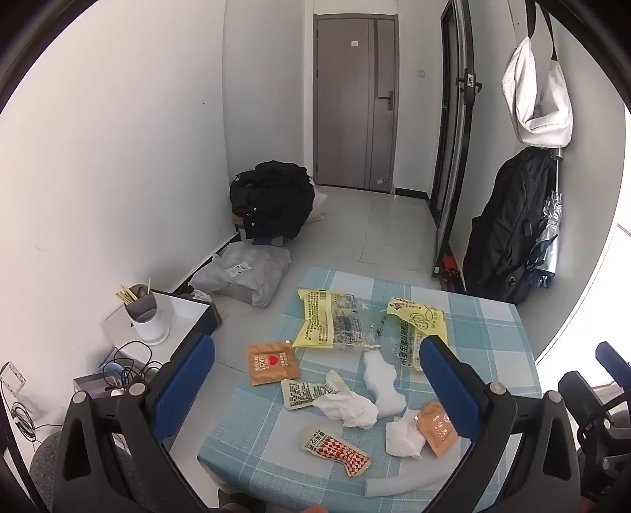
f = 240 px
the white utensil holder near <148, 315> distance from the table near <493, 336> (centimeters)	86.1
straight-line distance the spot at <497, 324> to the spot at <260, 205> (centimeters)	99.8
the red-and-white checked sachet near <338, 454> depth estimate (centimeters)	19.5
